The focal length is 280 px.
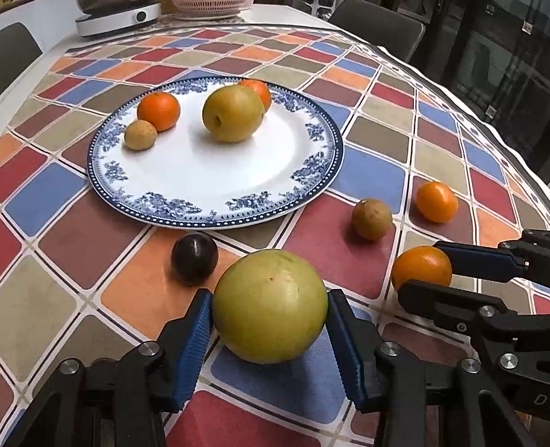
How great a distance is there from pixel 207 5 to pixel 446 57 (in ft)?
4.369

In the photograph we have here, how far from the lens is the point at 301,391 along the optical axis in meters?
0.119

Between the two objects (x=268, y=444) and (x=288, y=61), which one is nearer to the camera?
(x=268, y=444)

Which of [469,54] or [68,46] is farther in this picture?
[469,54]

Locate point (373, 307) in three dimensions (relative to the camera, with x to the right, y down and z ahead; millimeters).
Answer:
(57, 49, 152)

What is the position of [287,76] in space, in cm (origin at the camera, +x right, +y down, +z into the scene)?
(1.7, -19.9, 34.6)

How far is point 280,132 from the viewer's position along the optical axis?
0.803 feet

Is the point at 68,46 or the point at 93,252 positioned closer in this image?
the point at 93,252

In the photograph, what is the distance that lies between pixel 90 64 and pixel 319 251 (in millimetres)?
500

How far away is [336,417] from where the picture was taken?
0.367 feet

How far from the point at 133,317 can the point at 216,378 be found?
0.179 feet

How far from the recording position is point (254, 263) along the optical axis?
10.7 centimetres

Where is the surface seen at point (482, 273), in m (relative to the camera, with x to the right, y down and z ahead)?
(0.116, 0.027, 0.125)

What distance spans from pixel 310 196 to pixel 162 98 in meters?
0.156

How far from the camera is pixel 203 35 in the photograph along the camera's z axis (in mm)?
469

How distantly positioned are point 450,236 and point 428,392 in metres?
0.171

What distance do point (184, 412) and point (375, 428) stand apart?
94mm

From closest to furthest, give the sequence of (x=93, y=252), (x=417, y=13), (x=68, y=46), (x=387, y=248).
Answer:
1. (x=93, y=252)
2. (x=387, y=248)
3. (x=68, y=46)
4. (x=417, y=13)

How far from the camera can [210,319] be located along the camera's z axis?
11.0cm

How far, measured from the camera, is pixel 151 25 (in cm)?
55.3

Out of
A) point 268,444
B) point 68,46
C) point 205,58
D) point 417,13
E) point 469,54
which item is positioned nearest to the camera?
point 268,444

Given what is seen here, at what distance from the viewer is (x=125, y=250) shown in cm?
15.6

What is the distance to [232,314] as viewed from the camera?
97 mm
